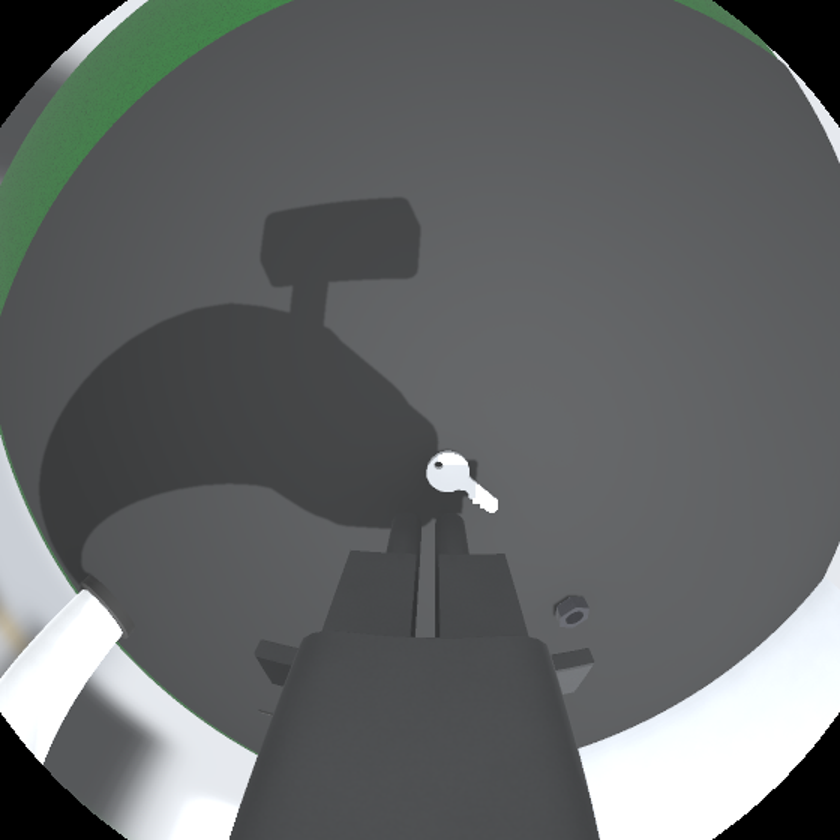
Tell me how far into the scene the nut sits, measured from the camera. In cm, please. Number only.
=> 15.6
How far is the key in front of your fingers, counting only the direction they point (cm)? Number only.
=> 0.9
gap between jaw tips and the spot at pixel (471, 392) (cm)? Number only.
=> 6.1
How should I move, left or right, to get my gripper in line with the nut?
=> right
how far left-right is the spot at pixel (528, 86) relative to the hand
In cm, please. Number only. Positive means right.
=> 5.0
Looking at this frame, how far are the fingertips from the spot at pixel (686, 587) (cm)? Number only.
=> 22.5
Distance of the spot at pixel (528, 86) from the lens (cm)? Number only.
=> 8.9
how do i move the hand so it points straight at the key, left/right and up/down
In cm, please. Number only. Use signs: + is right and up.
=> (1.3, 1.9)
